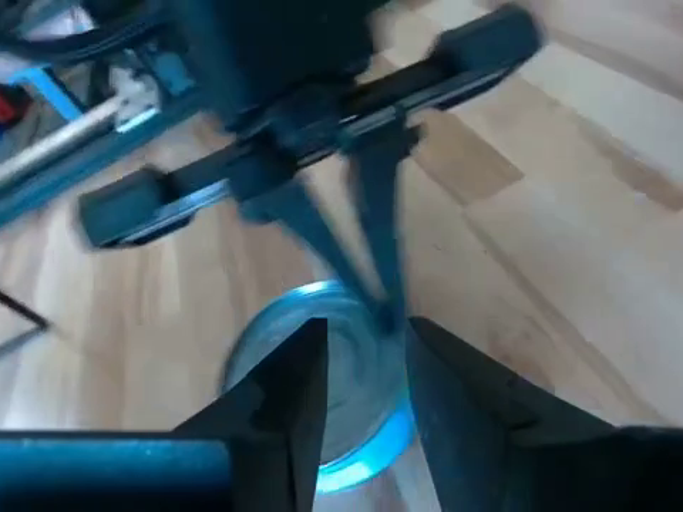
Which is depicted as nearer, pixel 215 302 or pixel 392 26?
pixel 215 302

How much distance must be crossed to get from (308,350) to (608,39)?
0.33 metres

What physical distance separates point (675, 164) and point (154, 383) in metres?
0.30

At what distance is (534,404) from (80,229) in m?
0.15

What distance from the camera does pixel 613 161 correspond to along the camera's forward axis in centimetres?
24.1

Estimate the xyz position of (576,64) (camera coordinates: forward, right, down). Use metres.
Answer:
(0.300, 0.152, -0.124)

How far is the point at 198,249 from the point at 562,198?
23.5cm

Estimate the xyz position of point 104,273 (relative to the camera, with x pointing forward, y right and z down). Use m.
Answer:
(0.355, -0.186, 0.014)

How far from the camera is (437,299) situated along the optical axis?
0.23 m

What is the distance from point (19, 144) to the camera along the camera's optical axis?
3.21 m

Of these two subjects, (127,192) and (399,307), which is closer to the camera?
(127,192)

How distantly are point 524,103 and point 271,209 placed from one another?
20.7 cm

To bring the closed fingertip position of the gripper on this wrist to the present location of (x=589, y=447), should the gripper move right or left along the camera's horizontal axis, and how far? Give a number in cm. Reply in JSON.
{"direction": "right", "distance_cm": 1.7}

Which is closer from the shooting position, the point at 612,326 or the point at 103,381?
the point at 612,326

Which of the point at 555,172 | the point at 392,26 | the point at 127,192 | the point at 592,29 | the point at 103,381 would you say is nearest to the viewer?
the point at 127,192

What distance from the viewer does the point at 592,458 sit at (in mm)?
44

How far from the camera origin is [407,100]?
17.2cm

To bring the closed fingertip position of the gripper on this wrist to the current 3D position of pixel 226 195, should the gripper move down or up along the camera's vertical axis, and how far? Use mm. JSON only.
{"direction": "up", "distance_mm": 44}

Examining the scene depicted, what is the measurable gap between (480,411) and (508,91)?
29.0 cm

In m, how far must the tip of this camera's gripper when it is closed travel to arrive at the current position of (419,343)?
0.02

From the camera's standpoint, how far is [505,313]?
21.0 cm

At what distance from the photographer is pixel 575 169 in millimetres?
247

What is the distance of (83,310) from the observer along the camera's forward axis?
33.6 centimetres

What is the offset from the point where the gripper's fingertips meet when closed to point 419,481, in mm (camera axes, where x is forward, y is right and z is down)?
(69, 23, 68)

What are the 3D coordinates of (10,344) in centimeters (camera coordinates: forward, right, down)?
(34.3, -25.3, 6.8)

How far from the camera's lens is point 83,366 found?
0.972 ft

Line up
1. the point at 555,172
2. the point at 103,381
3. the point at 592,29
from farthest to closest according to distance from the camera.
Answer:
the point at 592,29, the point at 103,381, the point at 555,172
